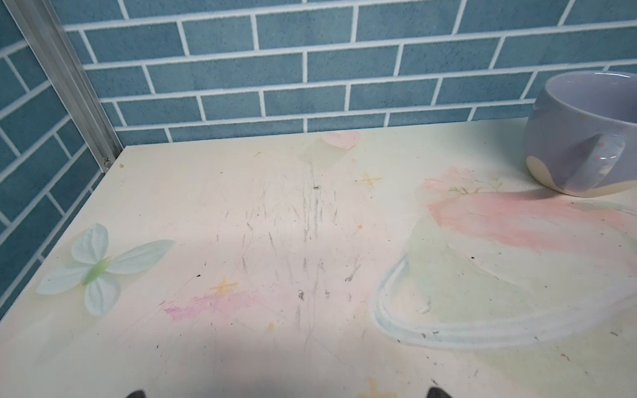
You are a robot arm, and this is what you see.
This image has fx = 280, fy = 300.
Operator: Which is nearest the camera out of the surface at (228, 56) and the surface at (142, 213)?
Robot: the surface at (142, 213)
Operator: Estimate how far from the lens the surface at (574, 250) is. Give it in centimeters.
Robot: 26.5 cm
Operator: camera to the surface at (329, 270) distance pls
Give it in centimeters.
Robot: 23.9 cm
